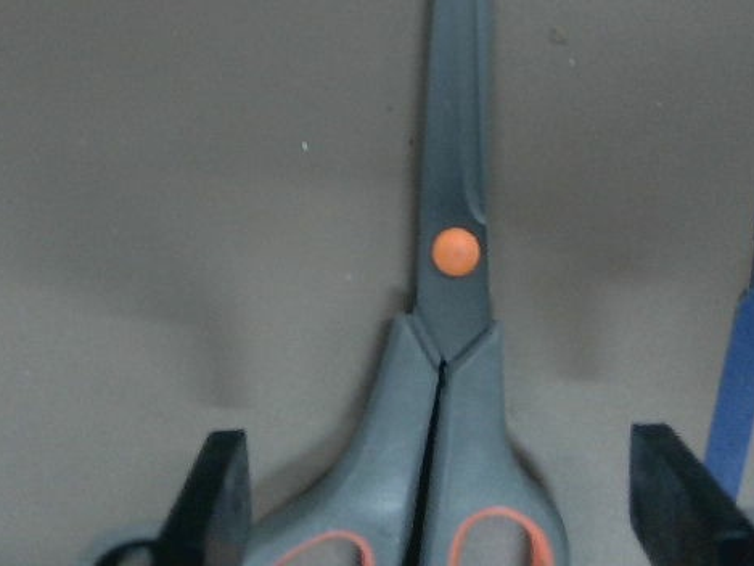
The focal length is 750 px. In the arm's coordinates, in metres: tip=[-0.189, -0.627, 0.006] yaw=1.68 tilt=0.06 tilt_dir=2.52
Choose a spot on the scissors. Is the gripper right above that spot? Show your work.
Scissors: pixel (455, 253)
Going straight down, the gripper lands at: (434, 450)
Gap right in the picture ≈ 0.005 m
Gap up in the picture ≈ 0.044 m
Picture right, in the arm's axes = (cos(yaw), sin(yaw)) = (cos(1.68), sin(1.68)) = (-0.109, 0.994)
Picture up, in the arm's axes = (-sin(yaw), cos(yaw)) = (-0.994, -0.109)
Move = gap right × picture right + gap up × picture up = 0.005 × (-0.109, 0.994) + 0.044 × (-0.994, -0.109) = (-0.044, 0.000) m
New position = tip + move = (-0.189, -0.627) + (-0.044, 0.000) = (-0.233, -0.627) m
Length of the move = √((-0.044)² + 0.000²) = 0.044 m
Lined up (within 0.02 m)? 0.044 ≥ 0.02, so no
